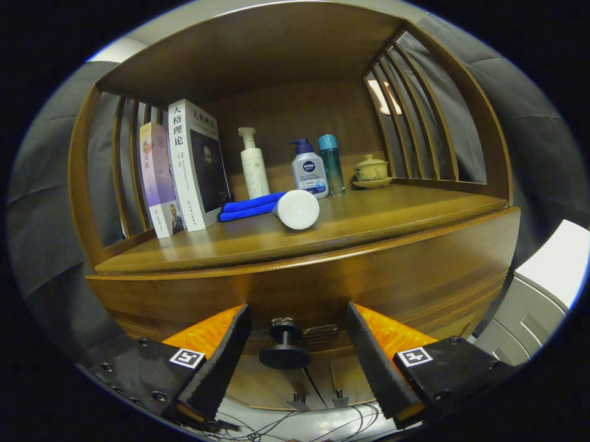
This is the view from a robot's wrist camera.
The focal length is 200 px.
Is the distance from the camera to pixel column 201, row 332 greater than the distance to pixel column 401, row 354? Yes.
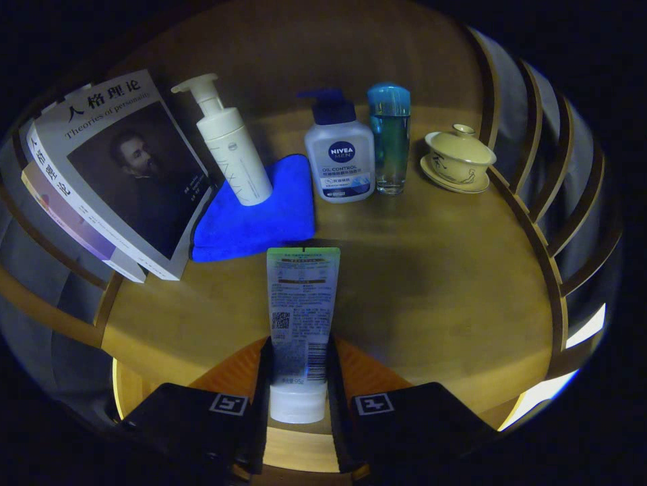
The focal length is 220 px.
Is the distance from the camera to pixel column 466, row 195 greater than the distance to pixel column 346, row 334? Yes.
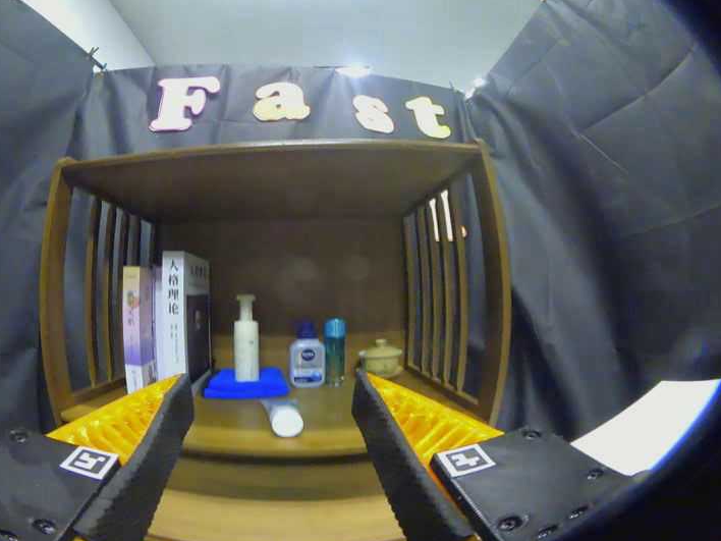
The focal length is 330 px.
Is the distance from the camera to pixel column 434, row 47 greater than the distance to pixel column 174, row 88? Yes.
